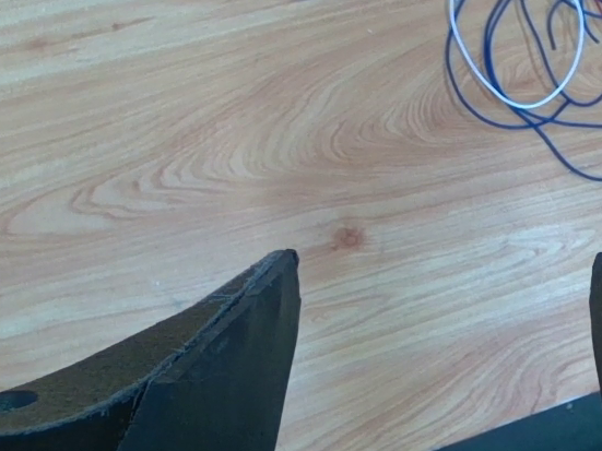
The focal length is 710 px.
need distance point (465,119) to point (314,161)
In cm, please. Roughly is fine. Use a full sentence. Taking depth into account, point (465,119) and point (314,161) are 8 centimetres apart.
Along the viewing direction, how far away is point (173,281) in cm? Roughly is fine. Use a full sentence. The distance from the camera to point (173,281) comes out to 37 centimetres.
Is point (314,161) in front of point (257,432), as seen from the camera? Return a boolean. false
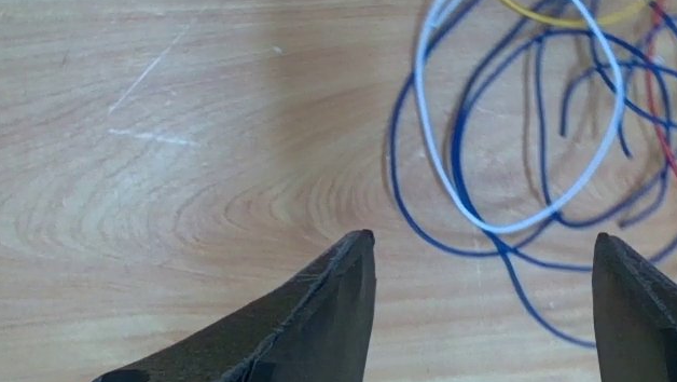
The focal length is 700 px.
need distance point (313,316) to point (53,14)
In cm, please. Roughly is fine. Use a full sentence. Taking depth into account, point (313,316) and point (53,14) are 16 centimetres apart.
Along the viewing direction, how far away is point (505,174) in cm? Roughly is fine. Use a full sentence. The distance from the camera to point (505,174) comes out to 25 centimetres.
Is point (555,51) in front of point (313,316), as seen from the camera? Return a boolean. false
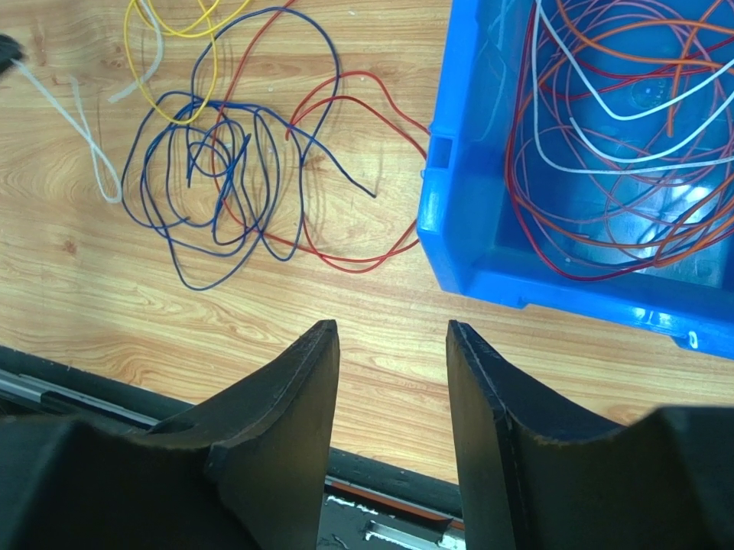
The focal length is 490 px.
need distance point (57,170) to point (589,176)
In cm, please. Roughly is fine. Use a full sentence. Taking depth into account, point (57,170) and point (589,176) are 43 centimetres apart.
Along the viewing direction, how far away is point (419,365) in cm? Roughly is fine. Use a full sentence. The distance from the camera to point (419,365) comes out to 32 centimetres.
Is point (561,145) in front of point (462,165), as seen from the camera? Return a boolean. false
